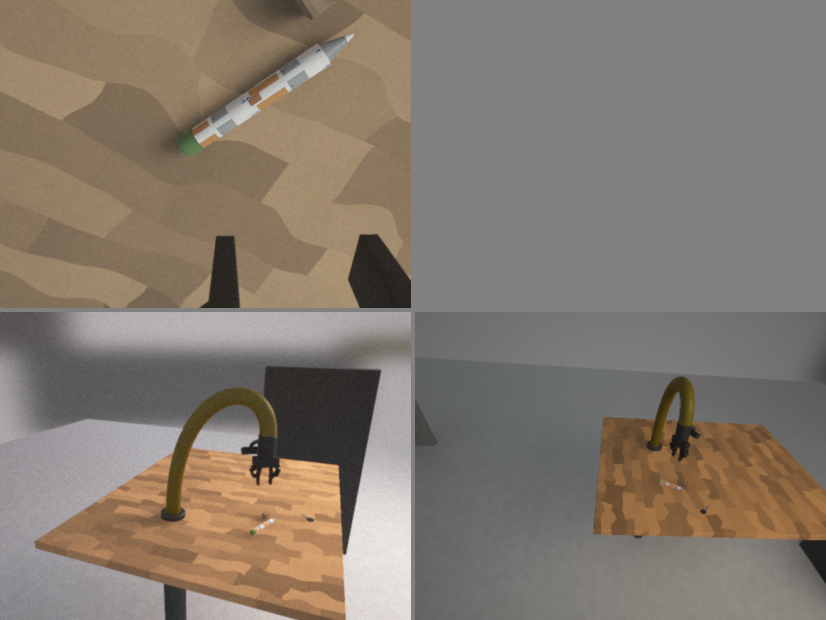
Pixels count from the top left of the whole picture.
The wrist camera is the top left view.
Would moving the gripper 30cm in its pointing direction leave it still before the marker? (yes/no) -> No.
